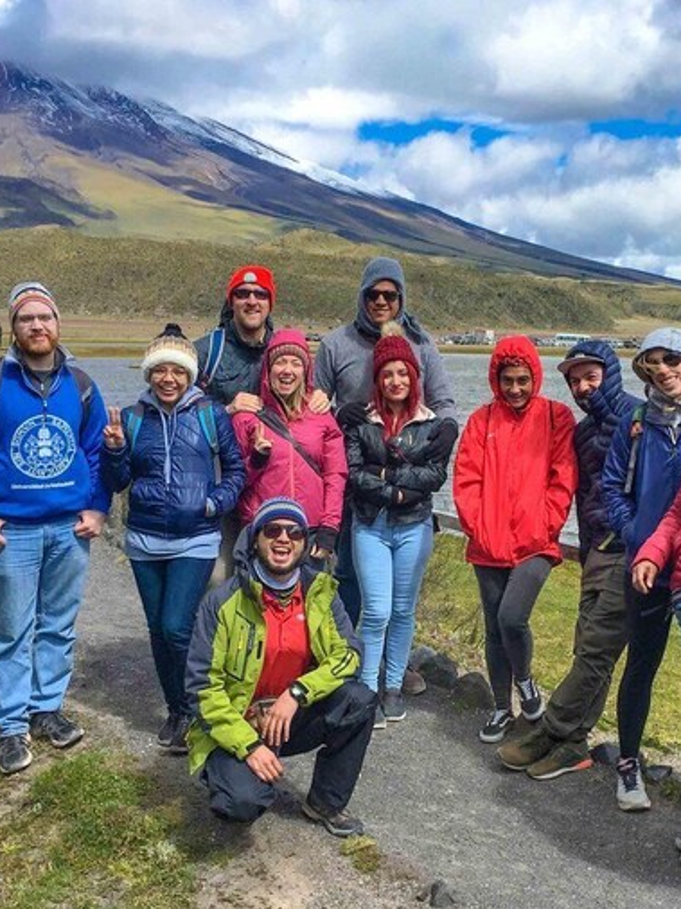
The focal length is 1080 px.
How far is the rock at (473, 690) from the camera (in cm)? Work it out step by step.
Endpoints: (452, 691), (491, 691)
Actual size ≈ 23.3 cm
Apparent size = 491 − 452 = 39 px
Distance = focal length × actual size ÷ apparent size = 1080 × 23.3 ÷ 39 = 645.2 cm
